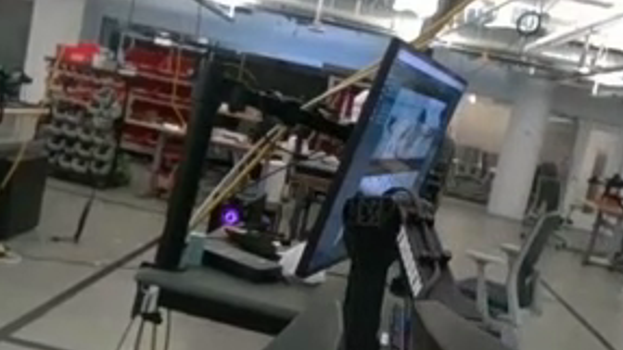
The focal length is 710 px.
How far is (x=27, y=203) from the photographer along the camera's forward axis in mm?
4944

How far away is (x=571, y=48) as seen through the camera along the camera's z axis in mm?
5356

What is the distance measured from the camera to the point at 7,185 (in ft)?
15.624

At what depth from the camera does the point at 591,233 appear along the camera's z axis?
5.341m

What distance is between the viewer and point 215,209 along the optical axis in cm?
160.0

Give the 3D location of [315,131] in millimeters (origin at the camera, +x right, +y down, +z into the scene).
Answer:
(9, -90, 1496)

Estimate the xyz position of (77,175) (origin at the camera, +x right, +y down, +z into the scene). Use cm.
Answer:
(-192.1, 0.6, 576.4)

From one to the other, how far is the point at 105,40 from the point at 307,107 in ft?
15.304

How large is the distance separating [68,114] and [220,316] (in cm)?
472.7

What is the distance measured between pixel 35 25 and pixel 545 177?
419.0cm

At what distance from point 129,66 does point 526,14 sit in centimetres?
313.9

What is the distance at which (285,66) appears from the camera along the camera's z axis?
5.532m

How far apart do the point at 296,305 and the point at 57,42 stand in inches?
196.41

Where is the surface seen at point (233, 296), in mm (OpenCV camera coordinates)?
(-146, 228, 1303)

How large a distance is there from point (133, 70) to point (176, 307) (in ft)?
15.422

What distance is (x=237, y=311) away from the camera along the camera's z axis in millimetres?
1285

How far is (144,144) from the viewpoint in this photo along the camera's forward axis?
5.912 metres

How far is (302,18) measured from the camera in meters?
5.546
